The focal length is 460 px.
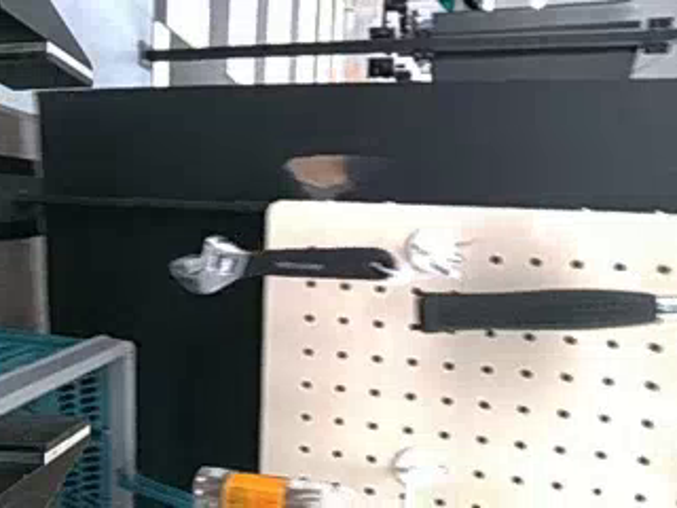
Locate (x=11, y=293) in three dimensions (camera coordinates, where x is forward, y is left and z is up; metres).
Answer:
(0.439, 0.329, -0.039)

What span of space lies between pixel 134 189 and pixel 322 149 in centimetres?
19.5

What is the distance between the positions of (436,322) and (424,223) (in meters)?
0.104

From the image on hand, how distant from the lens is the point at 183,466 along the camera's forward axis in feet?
1.559

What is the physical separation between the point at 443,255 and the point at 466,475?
18.2cm

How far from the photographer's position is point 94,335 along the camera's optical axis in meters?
0.478

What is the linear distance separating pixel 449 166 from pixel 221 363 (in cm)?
28.7

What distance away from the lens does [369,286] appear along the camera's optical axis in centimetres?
38.1

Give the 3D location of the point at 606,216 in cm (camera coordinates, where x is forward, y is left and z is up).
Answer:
(35.0, -19.8, 2.8)

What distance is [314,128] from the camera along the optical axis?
41.1 centimetres

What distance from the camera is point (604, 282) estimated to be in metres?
0.354

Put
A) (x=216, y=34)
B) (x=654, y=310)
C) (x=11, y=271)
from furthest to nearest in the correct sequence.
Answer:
(x=216, y=34) > (x=11, y=271) > (x=654, y=310)

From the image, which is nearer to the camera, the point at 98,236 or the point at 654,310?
the point at 654,310

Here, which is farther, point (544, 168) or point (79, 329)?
point (79, 329)

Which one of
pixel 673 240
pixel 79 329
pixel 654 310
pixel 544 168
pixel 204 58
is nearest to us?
pixel 654 310

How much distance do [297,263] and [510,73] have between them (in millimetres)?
1709

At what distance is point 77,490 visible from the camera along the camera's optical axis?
42.0 centimetres

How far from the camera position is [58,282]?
0.477 metres

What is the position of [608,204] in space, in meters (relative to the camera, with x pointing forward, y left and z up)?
(0.382, -0.218, 0.040)

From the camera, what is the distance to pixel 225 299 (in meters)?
0.444

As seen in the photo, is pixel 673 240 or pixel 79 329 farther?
pixel 79 329

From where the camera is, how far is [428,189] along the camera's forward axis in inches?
15.79

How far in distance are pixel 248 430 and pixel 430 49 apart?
166.1cm
